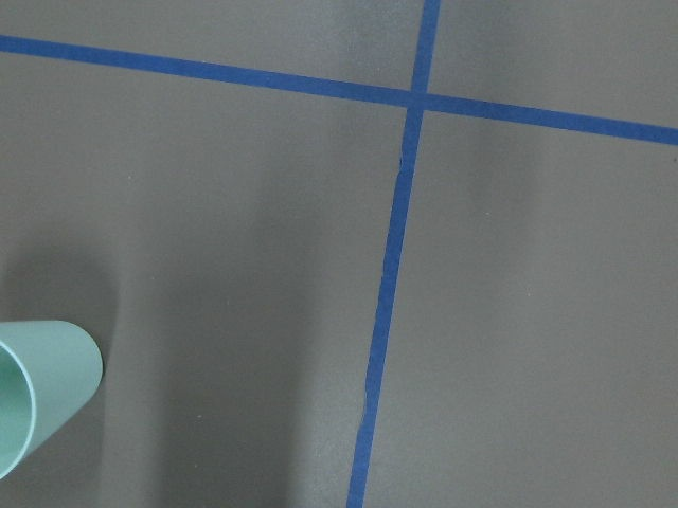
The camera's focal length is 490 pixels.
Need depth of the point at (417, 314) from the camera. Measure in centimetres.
30.4 centimetres.

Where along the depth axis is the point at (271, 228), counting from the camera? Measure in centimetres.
30.5 centimetres.

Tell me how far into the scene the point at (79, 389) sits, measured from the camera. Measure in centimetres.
27.4 centimetres.

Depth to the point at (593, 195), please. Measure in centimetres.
30.1 centimetres.

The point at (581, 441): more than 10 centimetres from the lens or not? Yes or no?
Yes.

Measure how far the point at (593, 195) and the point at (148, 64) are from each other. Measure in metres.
0.287 metres.

